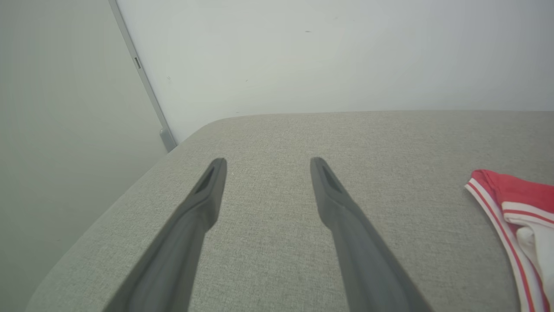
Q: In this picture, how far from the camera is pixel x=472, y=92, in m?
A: 0.543 meters
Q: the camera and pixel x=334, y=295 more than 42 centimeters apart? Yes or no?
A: No
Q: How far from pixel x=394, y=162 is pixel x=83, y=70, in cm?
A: 80.6 centimeters
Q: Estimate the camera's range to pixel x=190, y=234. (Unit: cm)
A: 6.9 centimeters
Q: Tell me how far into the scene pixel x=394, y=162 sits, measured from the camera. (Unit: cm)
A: 28.7 centimeters
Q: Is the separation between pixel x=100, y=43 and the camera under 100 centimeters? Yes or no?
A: Yes
